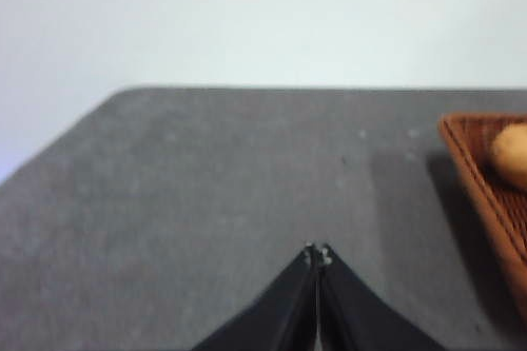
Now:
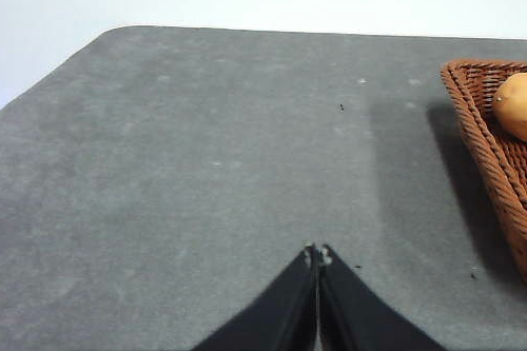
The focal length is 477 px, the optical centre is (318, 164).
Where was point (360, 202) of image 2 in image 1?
[363, 256]
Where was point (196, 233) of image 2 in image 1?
[202, 291]
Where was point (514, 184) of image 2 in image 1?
[512, 236]
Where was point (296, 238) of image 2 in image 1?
hidden
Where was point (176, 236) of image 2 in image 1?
[182, 294]
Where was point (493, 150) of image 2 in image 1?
[491, 201]
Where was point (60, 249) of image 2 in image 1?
[68, 310]
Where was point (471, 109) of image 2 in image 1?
[468, 160]
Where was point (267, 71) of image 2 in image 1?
[270, 126]
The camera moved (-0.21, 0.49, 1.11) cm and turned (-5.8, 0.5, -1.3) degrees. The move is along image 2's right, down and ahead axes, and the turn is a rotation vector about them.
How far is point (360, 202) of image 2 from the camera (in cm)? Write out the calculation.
Same point in image 1: (363, 256)
Lens distortion: small
Corrected for the turn = (363, 256) rotated by (5.8, -0.5, 1.3) degrees = (357, 208)
Shift in y = 208 − 202 = 6 px, too small to triangulate
Depth by eye ≈ 36.7 cm
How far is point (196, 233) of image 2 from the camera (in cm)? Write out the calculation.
Same point in image 1: (202, 291)
Lens distortion: small
Corrected for the turn = (202, 291) rotated by (5.8, -0.5, 1.3) degrees = (198, 238)
Shift in y = 238 − 233 = 5 px, too small to triangulate
Depth by eye ≈ 32.6 cm
